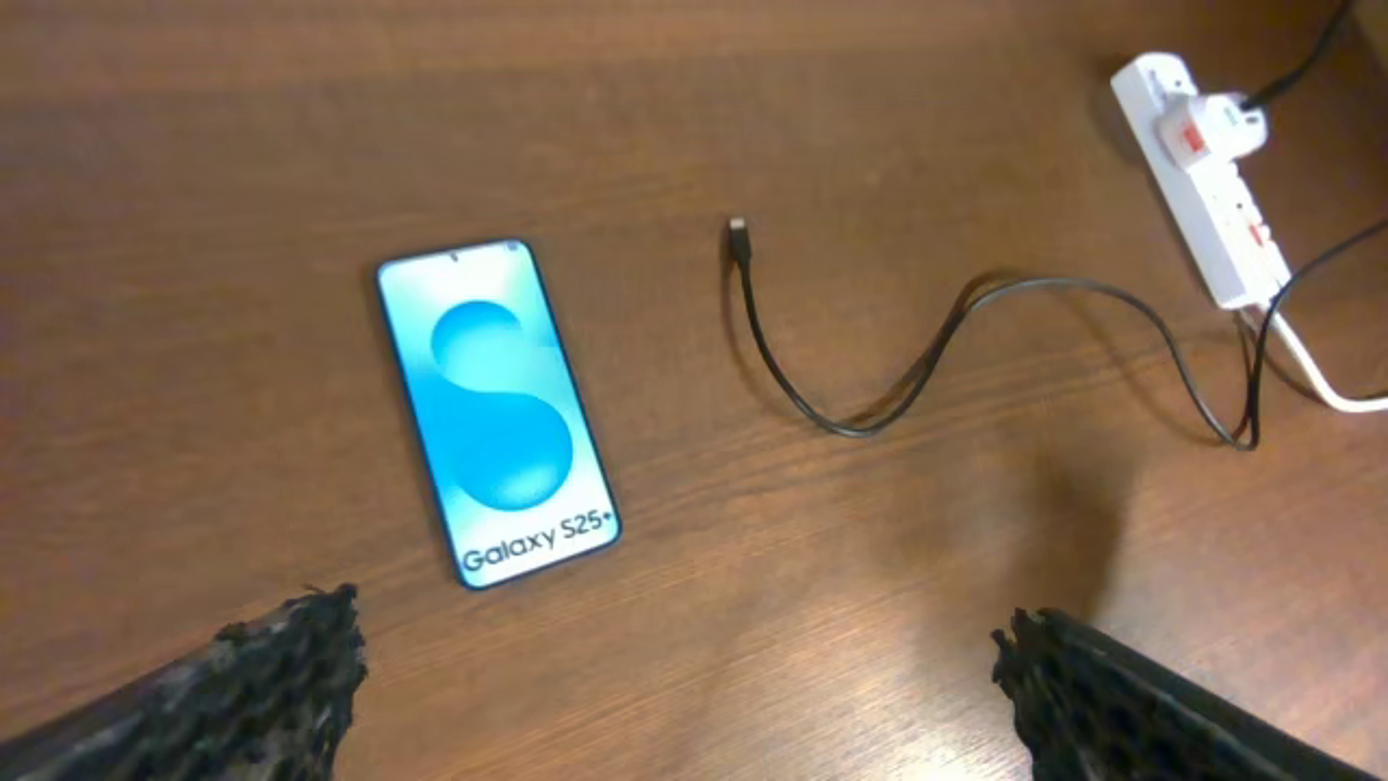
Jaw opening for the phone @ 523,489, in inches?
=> 2.9 in
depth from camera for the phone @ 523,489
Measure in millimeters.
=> 324 mm
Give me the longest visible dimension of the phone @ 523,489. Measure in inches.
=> 6.3 in
